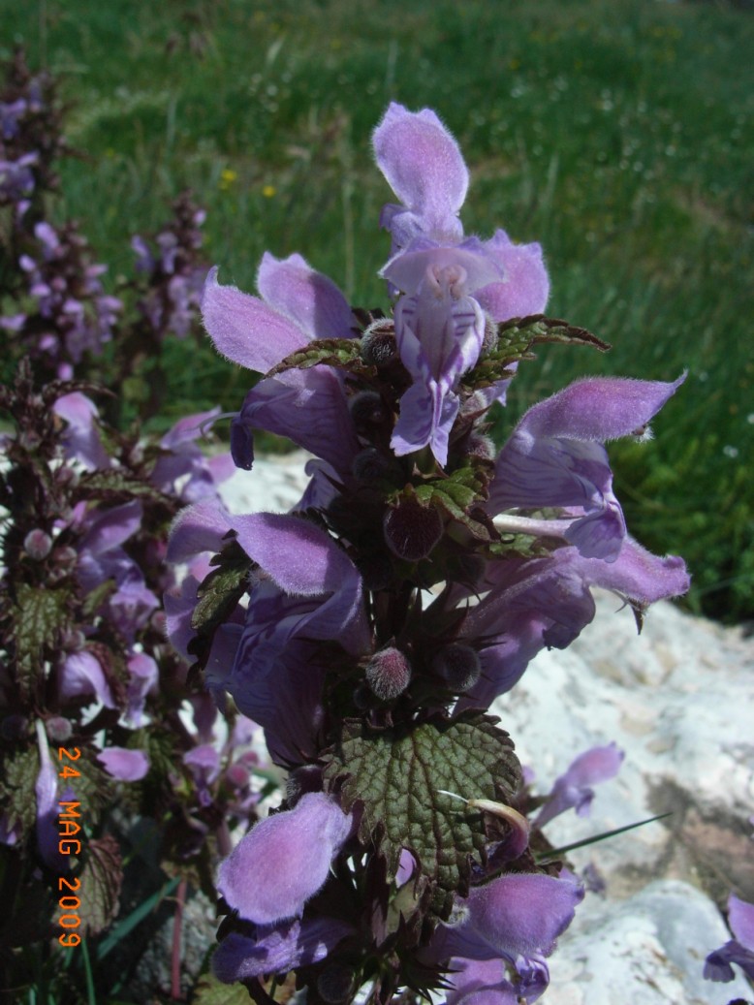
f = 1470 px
**From the image, estimate how long the lavender flower petal seen at (276, 949) really is. A rough figure will do.**
11 mm

**How much is the width of the green leaf seen at (418, 798)? A rough figure will do.**
13 mm

**For a two-finger grasp, how wide is the hairy flower petal seen at (423, 170)? A rough figure will do.**
6 mm

